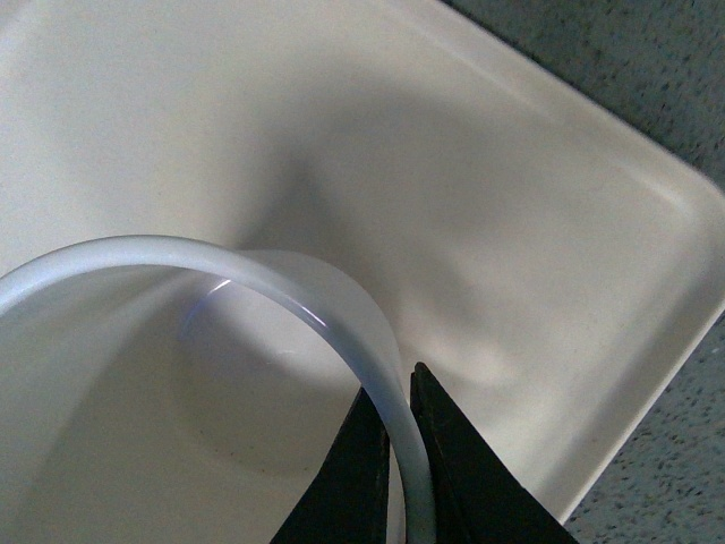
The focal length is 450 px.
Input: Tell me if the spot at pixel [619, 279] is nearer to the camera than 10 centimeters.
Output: nope
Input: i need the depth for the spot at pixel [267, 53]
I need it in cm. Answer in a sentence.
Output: Judging by eye, the spot at pixel [267, 53] is 18.8 centimeters from the camera.
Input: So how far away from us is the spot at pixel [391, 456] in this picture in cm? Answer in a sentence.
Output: In this image, the depth of the spot at pixel [391, 456] is roughly 7.4 centimeters.
